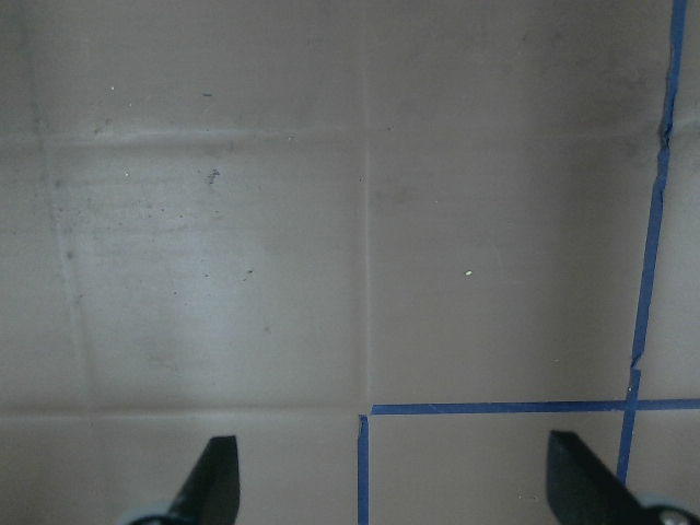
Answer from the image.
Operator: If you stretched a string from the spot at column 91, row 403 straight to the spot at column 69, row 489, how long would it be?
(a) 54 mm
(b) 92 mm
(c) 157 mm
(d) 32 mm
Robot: (b) 92 mm
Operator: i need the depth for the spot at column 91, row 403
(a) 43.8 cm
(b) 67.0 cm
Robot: (a) 43.8 cm
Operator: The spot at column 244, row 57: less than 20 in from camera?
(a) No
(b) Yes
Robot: (b) Yes
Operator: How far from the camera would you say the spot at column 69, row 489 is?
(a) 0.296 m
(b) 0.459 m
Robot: (b) 0.459 m
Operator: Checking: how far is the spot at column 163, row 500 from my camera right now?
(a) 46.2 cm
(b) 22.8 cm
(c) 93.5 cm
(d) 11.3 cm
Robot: (a) 46.2 cm
